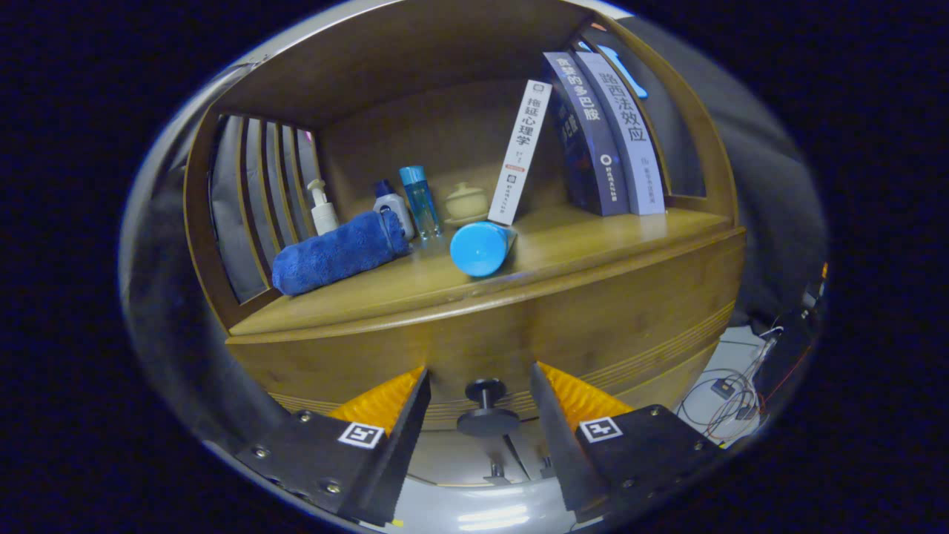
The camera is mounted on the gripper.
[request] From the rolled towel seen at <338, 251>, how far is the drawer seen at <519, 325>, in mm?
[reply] around 211 mm
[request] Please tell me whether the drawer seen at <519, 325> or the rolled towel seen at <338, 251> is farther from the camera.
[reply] the rolled towel
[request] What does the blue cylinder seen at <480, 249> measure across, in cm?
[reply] around 3.4 cm
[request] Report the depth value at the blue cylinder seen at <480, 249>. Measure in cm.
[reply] around 13.9 cm
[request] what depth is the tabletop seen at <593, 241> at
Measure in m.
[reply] around 0.163 m
